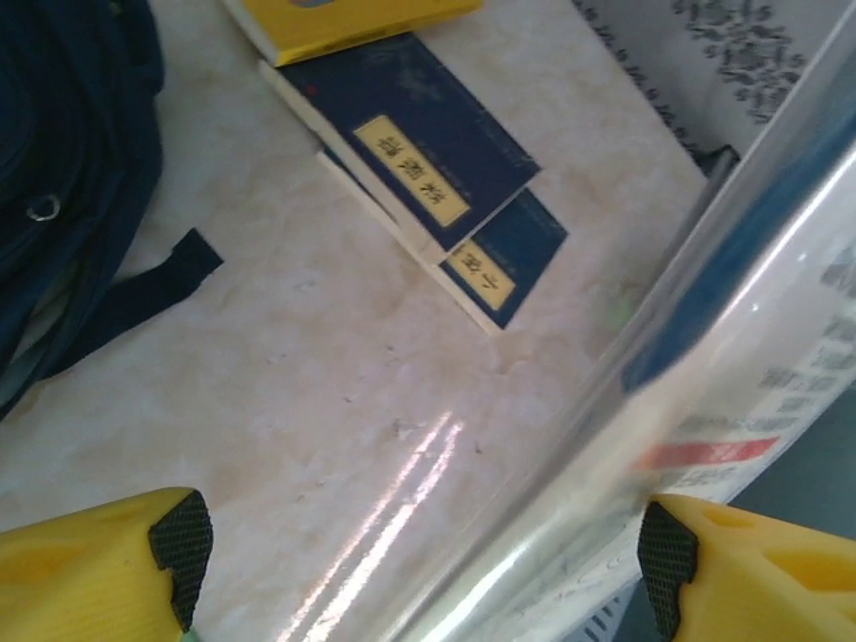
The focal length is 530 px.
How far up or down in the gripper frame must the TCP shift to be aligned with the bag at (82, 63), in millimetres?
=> The up/down move of the end effector in its own frame that lines it up with the bag at (82, 63) is 75 millimetres up.
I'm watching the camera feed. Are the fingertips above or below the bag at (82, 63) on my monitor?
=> In the camera image, the fingertips are below the bag at (82, 63).
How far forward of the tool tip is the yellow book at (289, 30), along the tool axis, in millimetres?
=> 336 millimetres.
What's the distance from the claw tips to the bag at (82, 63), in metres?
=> The gap is 0.266 metres.
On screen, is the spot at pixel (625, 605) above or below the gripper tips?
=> The spot at pixel (625, 605) appears below the gripper tips in the 2D image.
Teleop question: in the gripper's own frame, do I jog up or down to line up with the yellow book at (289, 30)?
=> In the end effector's frame, the vertical direction toward the yellow book at (289, 30) is up.
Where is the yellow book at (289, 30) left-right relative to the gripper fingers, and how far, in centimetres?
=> 9.1 centimetres left to line up with the yellow book at (289, 30).
